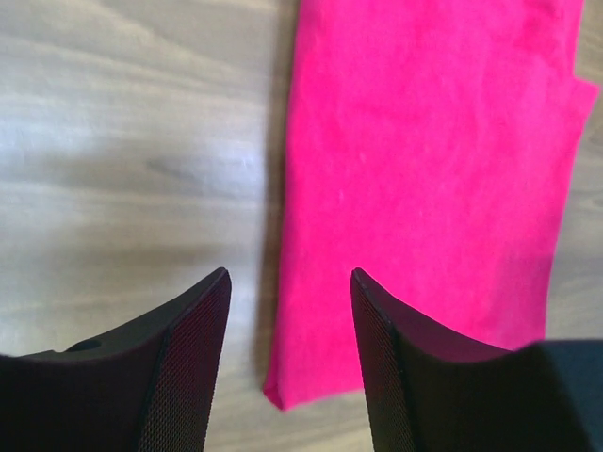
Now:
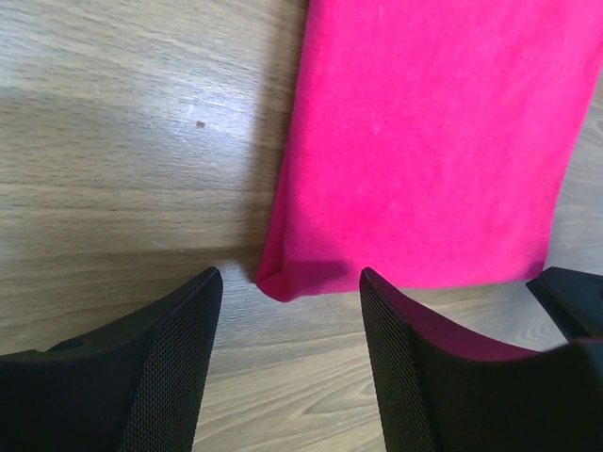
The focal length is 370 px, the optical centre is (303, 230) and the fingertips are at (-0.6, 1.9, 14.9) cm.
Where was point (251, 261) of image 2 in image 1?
[261, 378]
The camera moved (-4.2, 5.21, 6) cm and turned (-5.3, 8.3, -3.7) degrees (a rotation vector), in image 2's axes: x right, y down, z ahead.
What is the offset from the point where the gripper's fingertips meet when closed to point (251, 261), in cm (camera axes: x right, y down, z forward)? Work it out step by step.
In image 1: (261, 378)
Lens distortion: small
With the camera's turn undone = (261, 378) rotated by (5.3, -8.3, 3.7) degrees = (199, 339)
Shift in y = 339 - 261 = 78 px
Pixels from centre = 339 - 230 = 109 px
Depth = (focal length × move down - pixels from centre × move ahead) / shift = (370 × 5.21 - 109 × 6) / 78 = (1927.7 - 654) / 78 = 1273.7 / 78 = 16.3 cm
Right of the camera = (x - centre x) × depth / focal length = (251 - 303) × 16.3 / 370 = -2.3 cm
Down from the camera = (y - centre y) × depth / focal length = (261 - 230) × 16.3 / 370 = 1.4 cm
Offset = (right, down, depth) - fingertips = (-2.3, 1.4, 16.3) - (-0.6, 1.9, 14.9) = (-1.7, -0.5, 1.4) cm
Would closing now pinch that exact spot? maybe
